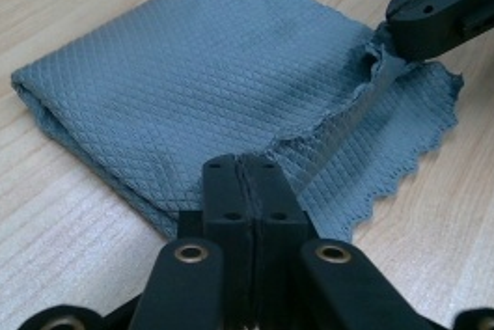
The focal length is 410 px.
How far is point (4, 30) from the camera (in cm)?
16.6
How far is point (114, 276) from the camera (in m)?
0.115
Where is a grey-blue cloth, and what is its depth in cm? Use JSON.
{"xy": [232, 69], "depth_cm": 12.6}
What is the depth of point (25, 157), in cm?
13.4
